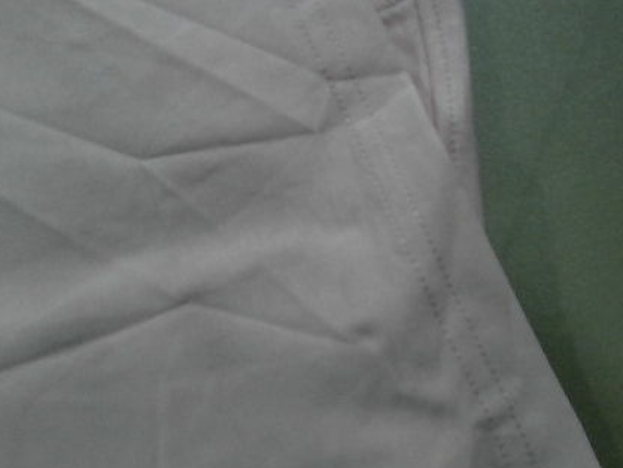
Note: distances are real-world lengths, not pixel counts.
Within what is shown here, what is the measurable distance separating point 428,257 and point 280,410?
0.169 feet

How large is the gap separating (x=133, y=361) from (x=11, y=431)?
34mm

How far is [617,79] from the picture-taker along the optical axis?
0.563 ft

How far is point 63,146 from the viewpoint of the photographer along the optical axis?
18.7 cm

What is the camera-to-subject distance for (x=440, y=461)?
6.38 inches

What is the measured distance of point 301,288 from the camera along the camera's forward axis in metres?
0.172

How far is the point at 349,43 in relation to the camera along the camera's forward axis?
0.181 meters

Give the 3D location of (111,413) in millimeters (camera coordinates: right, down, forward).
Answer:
(-49, 44, 174)

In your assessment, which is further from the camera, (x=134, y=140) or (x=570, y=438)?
(x=134, y=140)

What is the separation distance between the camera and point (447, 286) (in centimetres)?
16.8

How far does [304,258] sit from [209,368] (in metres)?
0.036

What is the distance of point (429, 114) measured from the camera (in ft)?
0.576

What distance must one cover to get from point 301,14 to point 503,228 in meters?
0.078

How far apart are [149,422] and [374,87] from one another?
3.98 inches

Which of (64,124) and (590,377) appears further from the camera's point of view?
(64,124)

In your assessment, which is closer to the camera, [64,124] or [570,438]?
[570,438]

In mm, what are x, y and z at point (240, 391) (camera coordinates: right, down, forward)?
(-17, 38, 170)

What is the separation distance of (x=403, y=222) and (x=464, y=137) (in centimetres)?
2.7

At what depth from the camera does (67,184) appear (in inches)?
7.28

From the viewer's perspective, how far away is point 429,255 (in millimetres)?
170

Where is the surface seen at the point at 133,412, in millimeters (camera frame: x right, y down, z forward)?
(-43, 43, 173)
